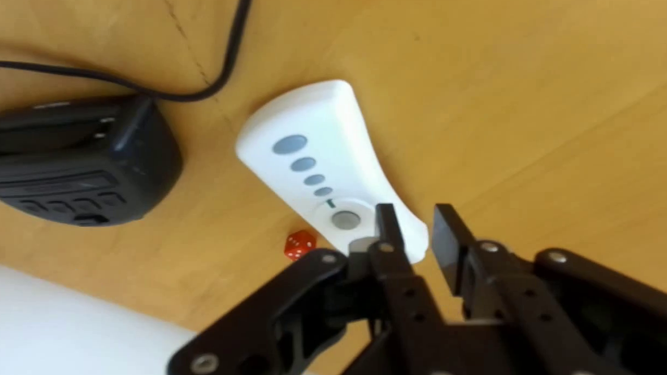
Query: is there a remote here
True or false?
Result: true
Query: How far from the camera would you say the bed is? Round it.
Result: no bed in this image
